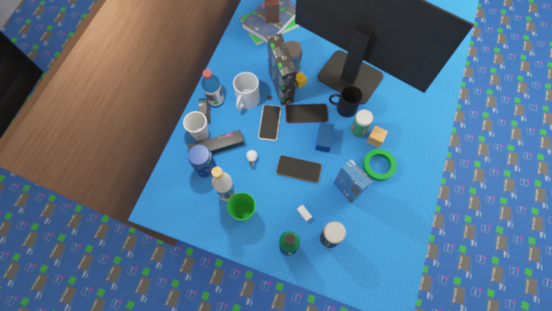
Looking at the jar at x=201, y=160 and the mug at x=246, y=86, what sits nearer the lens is the jar.
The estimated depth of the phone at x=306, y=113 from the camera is 1.3 m.
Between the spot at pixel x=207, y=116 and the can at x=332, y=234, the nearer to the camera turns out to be the can at x=332, y=234.
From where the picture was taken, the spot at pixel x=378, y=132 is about 1.3 m away.
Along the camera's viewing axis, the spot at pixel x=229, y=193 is 1.1 m out.
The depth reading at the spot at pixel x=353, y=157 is 1.3 m.
